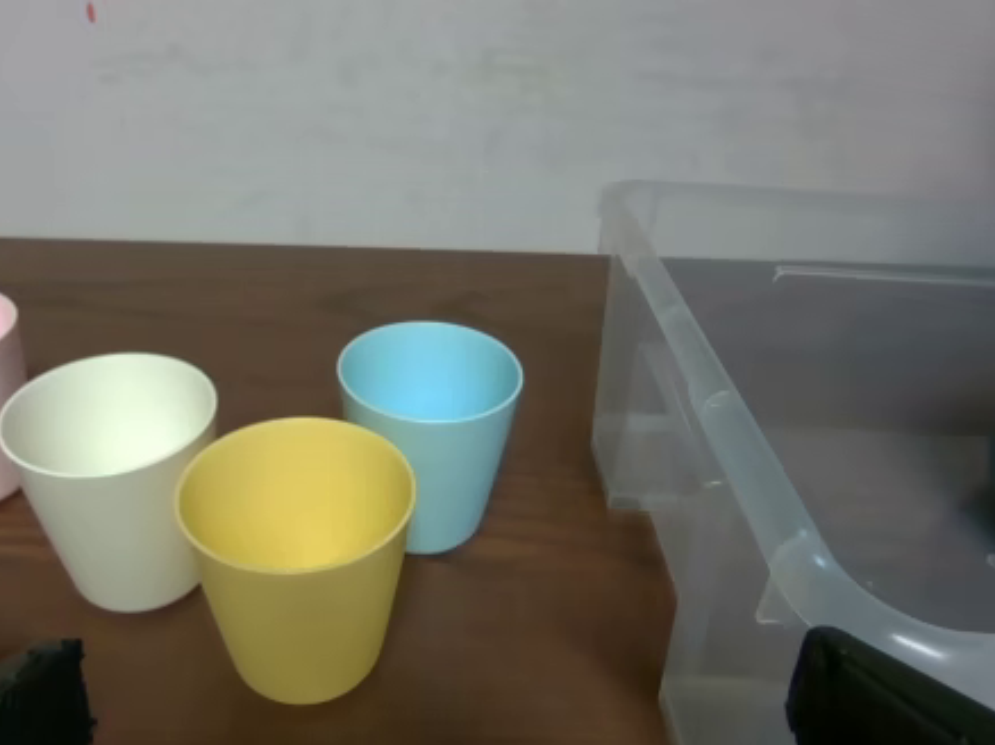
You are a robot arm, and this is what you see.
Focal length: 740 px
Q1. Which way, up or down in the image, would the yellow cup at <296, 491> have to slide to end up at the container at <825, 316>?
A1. up

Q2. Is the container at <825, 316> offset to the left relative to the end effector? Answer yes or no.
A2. No

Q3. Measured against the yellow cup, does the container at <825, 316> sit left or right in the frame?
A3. right

